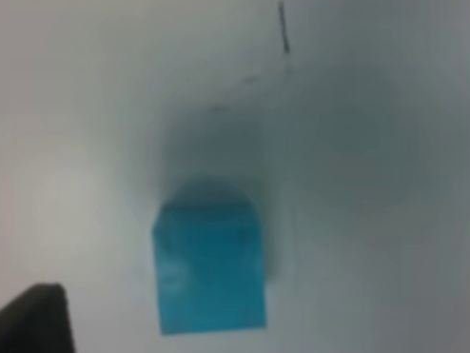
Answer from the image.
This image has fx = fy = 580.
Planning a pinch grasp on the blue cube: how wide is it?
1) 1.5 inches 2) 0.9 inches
1
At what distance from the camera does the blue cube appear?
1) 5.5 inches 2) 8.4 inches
2
